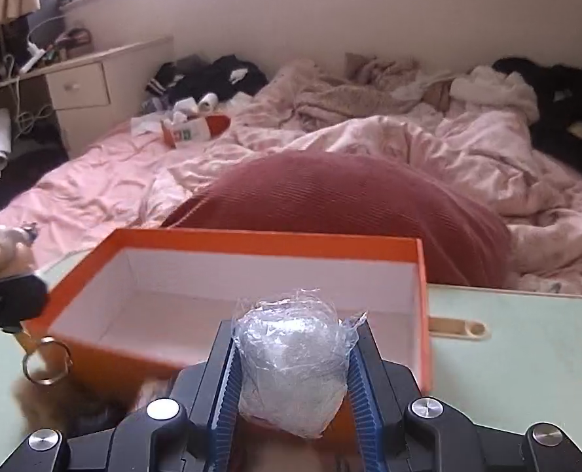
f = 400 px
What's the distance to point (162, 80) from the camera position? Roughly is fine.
57 inches

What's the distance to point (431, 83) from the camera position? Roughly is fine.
43 inches

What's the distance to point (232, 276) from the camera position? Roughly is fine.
12 inches

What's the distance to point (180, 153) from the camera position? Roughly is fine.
43 inches

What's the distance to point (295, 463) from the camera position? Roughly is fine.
7 inches

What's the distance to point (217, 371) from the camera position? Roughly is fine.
4 inches

